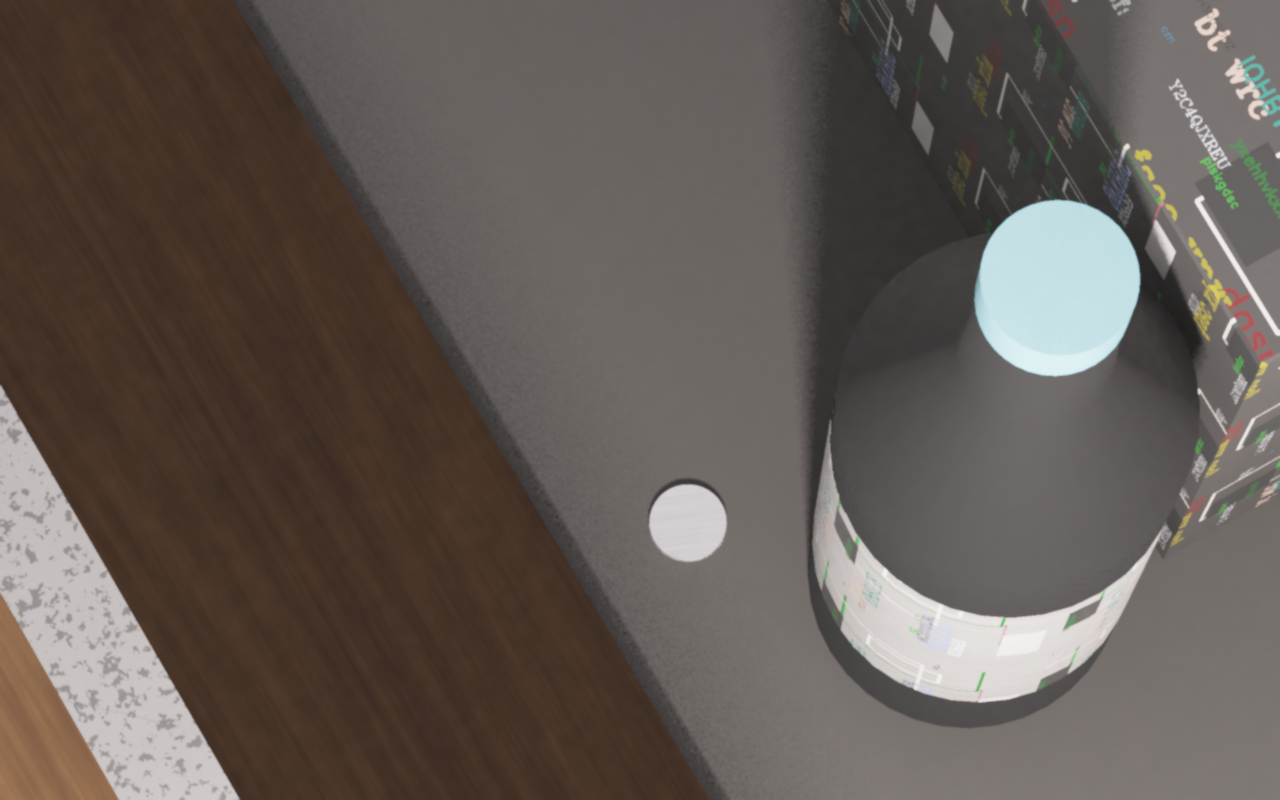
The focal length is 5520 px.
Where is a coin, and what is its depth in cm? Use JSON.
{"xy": [688, 523], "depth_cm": 133.2}
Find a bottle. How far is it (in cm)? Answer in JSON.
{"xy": [999, 468], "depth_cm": 110.8}
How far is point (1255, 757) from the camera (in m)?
1.322
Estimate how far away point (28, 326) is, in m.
2.069
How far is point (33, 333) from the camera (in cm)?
206.8
